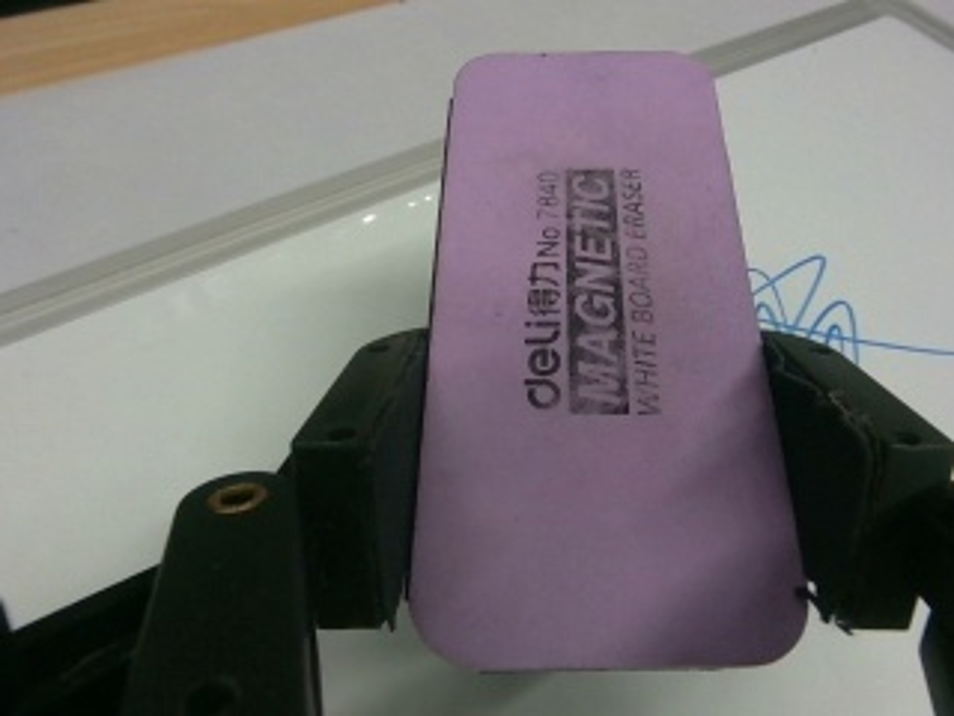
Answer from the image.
**Question:** Determine the physical width of the purple eraser. Answer in meters.
**Answer:** The real width of the purple eraser is roughly 0.046 meters.

**Question:** Could you estimate how far the blue scribble is from the camera, in meters?
**Answer:** The z-distance from the camera to the blue scribble is 0.202 meters.

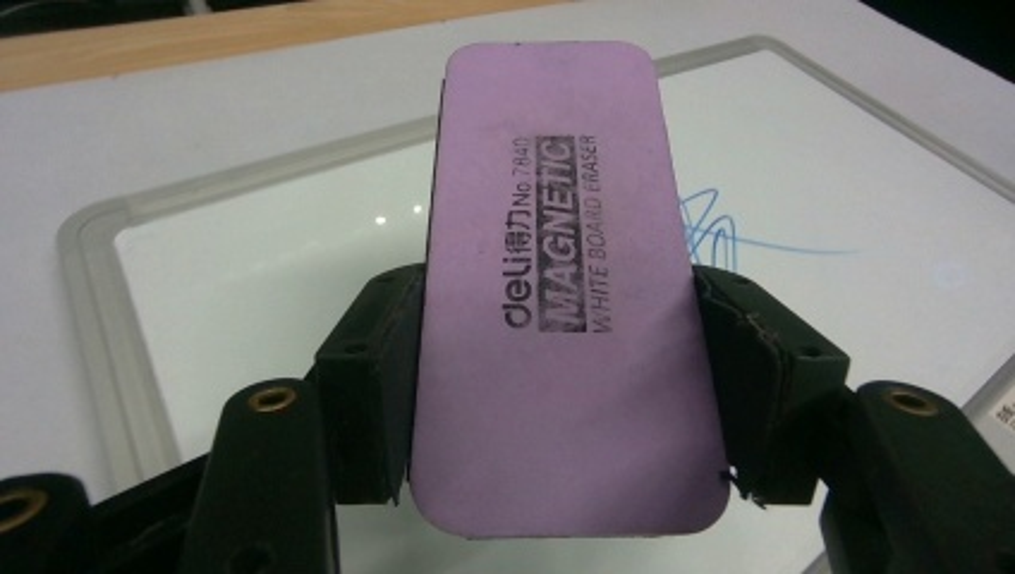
**Question:** Could you estimate how far the blue scribble is from the camera, in meters?
**Answer:** The z-distance from the camera to the blue scribble is 0.247 meters.

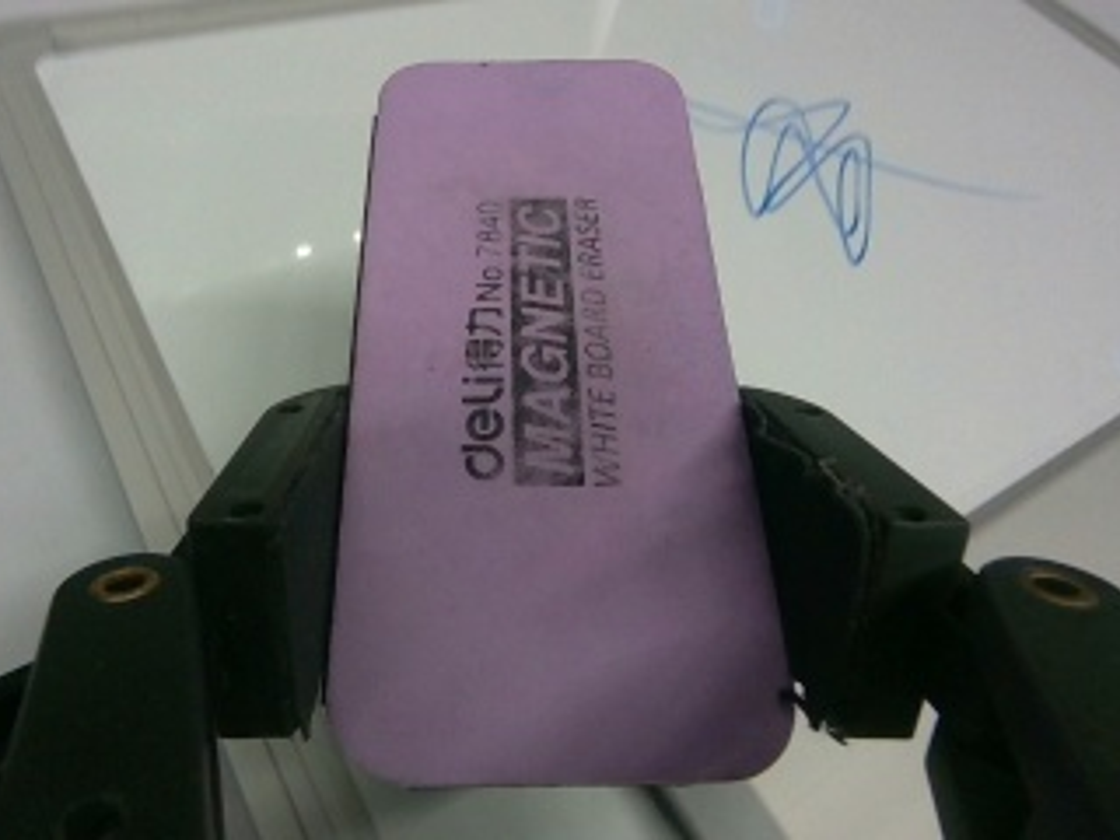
**Question:** Could you estimate how far the purple eraser is from the camera, in meters?
**Answer:** The z-distance from the camera to the purple eraser is 0.081 meters.

